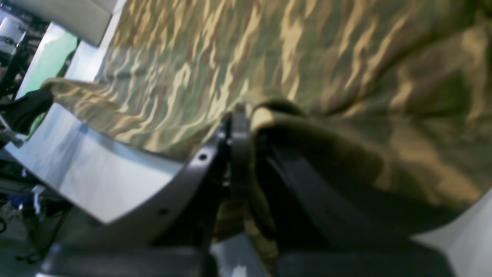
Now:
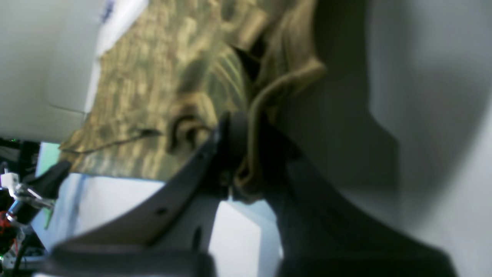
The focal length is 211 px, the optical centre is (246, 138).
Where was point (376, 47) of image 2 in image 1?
out of view
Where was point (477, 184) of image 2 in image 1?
out of view
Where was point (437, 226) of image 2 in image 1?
out of view
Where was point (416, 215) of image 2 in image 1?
out of view
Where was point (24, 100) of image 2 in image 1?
out of view
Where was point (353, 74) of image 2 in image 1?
out of view
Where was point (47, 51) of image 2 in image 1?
out of view
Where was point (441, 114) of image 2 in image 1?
out of view
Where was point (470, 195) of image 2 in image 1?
out of view
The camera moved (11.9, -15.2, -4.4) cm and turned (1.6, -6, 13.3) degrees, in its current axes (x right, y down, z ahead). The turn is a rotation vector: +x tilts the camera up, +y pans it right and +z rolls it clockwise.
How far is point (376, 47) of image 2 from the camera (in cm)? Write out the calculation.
Same point in image 1: out of view, so can't triangulate
Depth ≈ 13.2 cm
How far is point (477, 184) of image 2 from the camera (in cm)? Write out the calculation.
Same point in image 1: out of view, so can't triangulate
Depth ≈ 9.6 cm
